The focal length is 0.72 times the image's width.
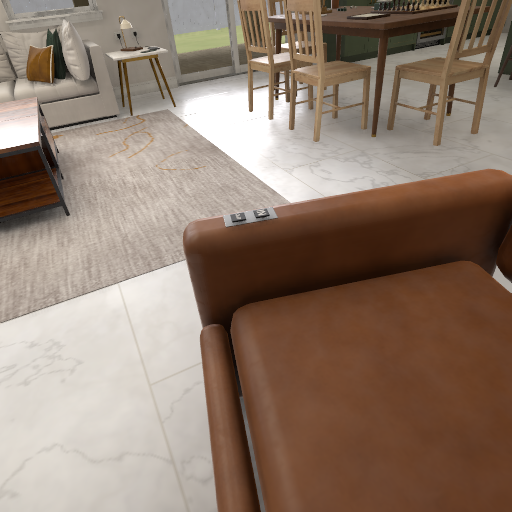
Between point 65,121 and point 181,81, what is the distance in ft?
6.179

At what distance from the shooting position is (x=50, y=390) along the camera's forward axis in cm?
122.8

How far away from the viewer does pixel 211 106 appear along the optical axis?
157.24 inches

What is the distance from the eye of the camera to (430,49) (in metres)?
5.599

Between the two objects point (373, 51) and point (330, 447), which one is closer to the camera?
point (330, 447)

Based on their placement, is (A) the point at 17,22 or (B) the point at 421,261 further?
(A) the point at 17,22

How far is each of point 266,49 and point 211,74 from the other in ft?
7.517

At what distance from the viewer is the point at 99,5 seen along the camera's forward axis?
4.154 metres

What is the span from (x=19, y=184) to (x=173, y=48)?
129.08 inches

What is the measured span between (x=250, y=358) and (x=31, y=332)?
115.8cm

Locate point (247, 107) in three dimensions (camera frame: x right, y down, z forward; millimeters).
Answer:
(-87, -1522, 3839)

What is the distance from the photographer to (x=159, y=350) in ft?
4.351

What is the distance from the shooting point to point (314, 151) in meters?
2.715

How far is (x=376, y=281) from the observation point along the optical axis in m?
0.824

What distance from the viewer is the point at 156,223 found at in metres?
2.051

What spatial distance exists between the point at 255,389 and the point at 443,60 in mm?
2962

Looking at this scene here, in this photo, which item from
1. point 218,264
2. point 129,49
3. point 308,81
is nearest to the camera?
point 218,264

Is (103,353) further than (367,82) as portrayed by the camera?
No

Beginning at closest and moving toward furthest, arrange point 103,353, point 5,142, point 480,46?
point 103,353, point 5,142, point 480,46

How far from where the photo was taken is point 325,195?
2.157 metres

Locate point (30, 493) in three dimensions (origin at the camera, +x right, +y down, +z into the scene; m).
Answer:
(-0.586, 0.617, 0.973)

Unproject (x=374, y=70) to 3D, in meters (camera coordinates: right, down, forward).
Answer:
(1.503, -2.352, 4.750)

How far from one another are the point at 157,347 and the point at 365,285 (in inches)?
32.76
